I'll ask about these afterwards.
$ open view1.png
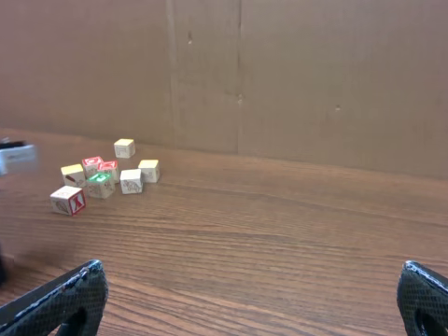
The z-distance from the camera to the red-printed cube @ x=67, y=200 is 0.44 m.
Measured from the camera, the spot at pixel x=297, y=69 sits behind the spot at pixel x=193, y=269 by 0.19 m.
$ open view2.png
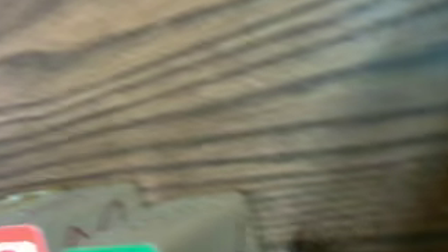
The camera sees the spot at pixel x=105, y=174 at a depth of 0.14 m.
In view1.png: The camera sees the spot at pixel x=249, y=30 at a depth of 0.55 m.
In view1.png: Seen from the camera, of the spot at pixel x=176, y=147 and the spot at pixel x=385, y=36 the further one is the spot at pixel x=176, y=147.
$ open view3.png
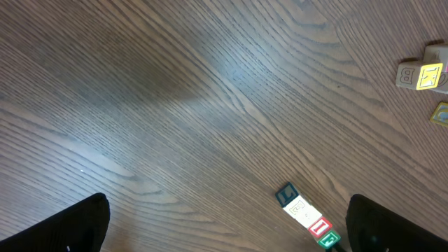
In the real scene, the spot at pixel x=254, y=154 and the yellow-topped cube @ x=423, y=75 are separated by 0.22 m, point to point.
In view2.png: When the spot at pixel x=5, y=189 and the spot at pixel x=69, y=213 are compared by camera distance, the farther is the spot at pixel x=5, y=189.
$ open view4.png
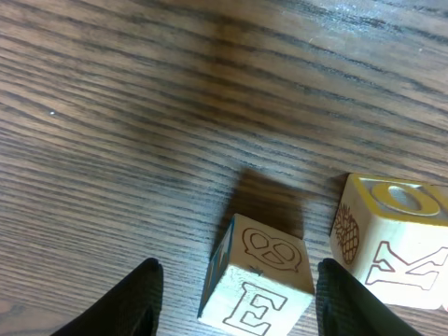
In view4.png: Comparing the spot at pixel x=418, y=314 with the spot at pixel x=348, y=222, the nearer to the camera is the spot at pixel x=348, y=222.
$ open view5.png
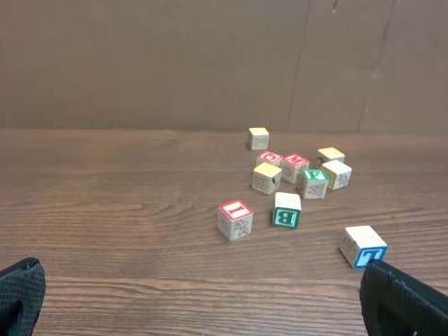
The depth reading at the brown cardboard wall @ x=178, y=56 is 0.56 m.
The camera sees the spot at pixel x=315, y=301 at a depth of 0.29 m.
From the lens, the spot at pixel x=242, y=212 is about 0.35 m away.
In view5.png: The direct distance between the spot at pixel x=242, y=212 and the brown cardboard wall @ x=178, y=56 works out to 0.35 m.
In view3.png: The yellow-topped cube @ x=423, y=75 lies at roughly 0.27 m from the camera.
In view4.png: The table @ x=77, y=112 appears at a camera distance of 0.11 m.
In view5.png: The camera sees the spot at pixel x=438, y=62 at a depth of 0.58 m.
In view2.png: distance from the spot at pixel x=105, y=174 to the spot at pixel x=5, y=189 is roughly 0.05 m
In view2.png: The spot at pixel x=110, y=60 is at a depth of 0.13 m.
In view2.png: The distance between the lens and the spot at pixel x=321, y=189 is 0.10 m.
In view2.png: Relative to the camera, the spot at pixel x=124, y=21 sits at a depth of 0.12 m.
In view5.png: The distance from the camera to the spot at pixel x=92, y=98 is 0.59 m.
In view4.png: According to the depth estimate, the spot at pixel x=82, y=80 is 0.11 m from the camera.
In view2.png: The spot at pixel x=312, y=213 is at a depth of 0.10 m.
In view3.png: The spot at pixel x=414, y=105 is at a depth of 0.32 m.
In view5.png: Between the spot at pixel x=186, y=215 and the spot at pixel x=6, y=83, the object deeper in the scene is the spot at pixel x=6, y=83.
